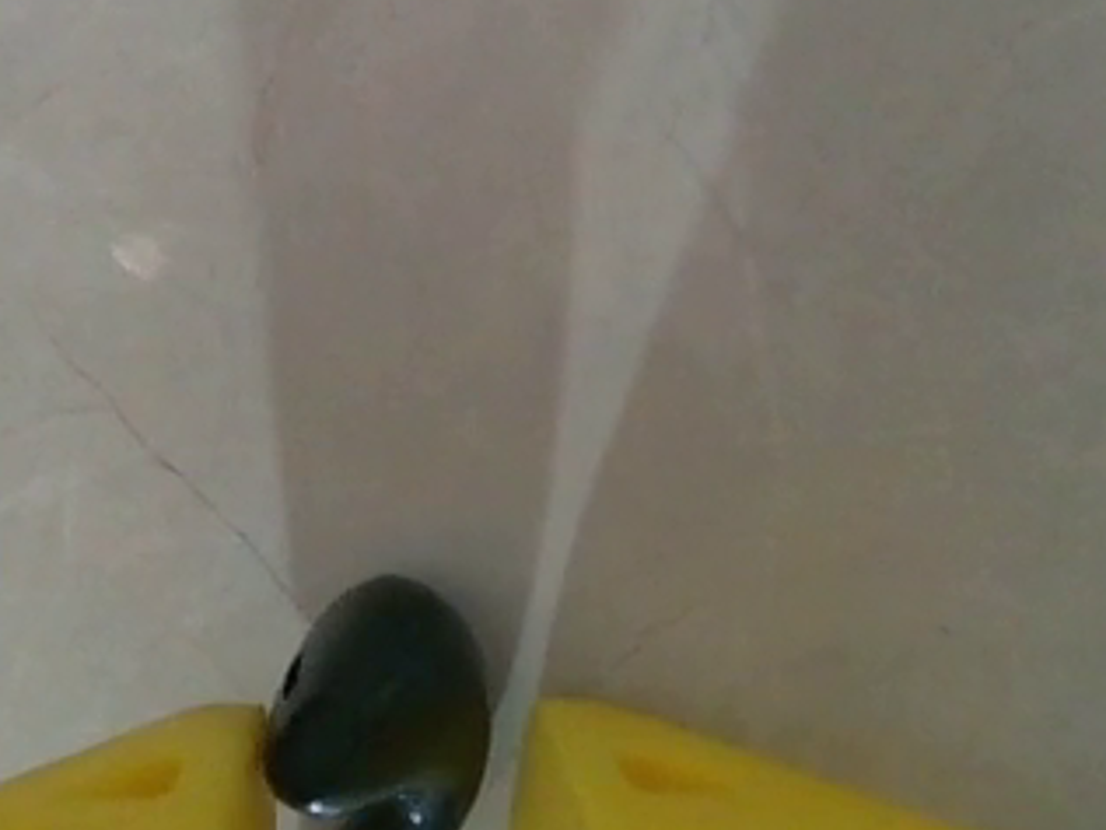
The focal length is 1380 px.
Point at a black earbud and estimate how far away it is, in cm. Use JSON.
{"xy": [379, 716], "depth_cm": 8.5}
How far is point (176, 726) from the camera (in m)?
0.09
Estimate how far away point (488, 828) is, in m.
0.10
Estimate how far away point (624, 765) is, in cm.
8.0
